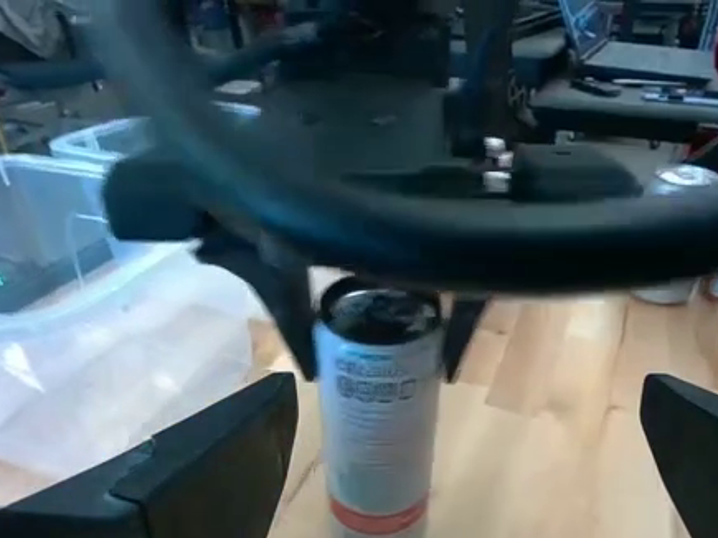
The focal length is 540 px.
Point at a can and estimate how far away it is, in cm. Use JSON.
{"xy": [380, 329], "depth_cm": 22.0}
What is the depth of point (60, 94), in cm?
365.8
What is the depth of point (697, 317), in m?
0.502
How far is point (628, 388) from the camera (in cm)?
42.0
